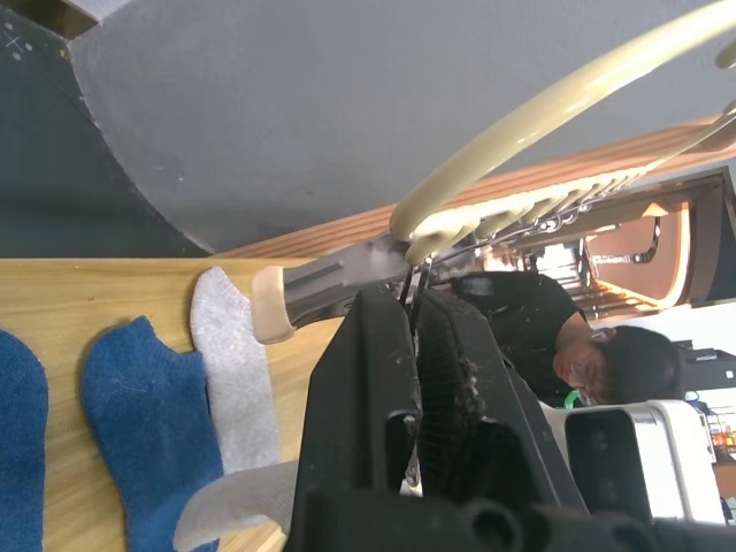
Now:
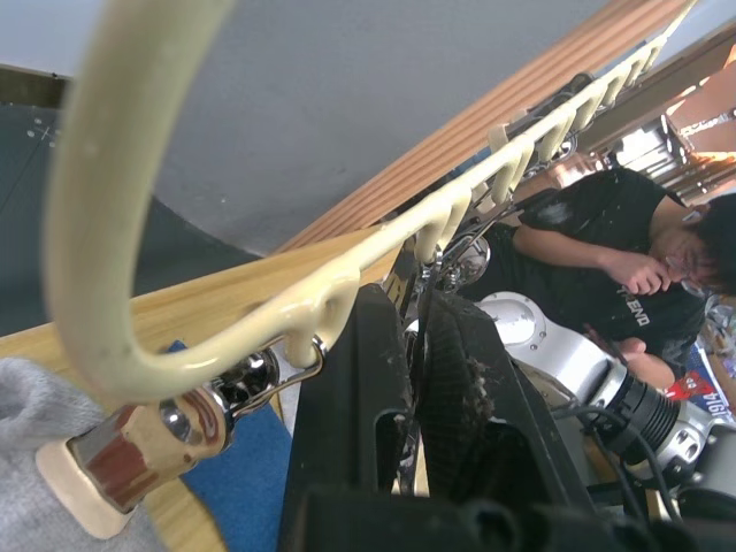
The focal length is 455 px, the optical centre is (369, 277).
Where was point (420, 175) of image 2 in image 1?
hidden
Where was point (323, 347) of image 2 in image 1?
moved
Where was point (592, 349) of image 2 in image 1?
hidden
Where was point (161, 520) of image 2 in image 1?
[64, 496]
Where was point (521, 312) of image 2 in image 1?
hidden
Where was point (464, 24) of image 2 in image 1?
[474, 111]
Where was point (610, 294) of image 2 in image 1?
hidden
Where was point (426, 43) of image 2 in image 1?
[435, 112]
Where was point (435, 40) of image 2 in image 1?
[444, 113]
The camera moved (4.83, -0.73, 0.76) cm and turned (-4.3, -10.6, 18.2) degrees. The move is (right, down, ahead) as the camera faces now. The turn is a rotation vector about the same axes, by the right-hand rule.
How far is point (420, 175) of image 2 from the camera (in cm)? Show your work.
In image 1: hidden, so can't triangulate
Depth: about 56.7 cm
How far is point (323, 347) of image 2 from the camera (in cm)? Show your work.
In image 1: it moved, so can't triangulate
Depth: about 6.8 cm
